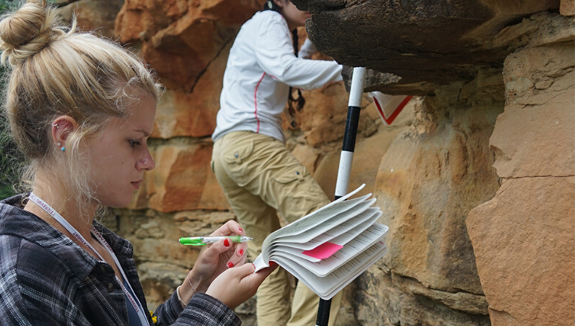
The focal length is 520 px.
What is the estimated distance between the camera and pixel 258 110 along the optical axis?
2.46 meters

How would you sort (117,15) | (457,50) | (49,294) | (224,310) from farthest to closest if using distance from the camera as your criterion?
(117,15) → (457,50) → (224,310) → (49,294)

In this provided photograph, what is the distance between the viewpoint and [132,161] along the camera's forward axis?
113cm

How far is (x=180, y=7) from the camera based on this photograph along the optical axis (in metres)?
3.31

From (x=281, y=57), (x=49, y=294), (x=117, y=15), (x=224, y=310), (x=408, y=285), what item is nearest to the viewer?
(x=49, y=294)

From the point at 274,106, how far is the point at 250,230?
0.65 metres

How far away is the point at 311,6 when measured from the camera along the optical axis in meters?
1.27

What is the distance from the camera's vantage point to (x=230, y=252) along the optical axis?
1402 mm

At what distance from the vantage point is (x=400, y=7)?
3.73 feet

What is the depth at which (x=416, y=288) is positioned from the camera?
1751mm

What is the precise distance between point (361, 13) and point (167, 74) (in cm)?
263

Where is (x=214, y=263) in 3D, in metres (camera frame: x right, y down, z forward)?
(-0.20, 0.26, 1.36)

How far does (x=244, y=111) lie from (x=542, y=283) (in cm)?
163

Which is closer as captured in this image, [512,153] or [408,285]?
[512,153]

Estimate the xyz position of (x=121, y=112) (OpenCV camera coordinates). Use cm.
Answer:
(-36, -11, 110)

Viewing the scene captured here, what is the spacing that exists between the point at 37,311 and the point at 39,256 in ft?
0.35

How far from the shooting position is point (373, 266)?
217cm

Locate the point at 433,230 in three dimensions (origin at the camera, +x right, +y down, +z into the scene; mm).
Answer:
(471, 222, 1710)

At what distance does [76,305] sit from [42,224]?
17 centimetres

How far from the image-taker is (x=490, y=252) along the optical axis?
1.20m

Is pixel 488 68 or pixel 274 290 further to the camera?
pixel 274 290

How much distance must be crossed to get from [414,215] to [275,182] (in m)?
0.76
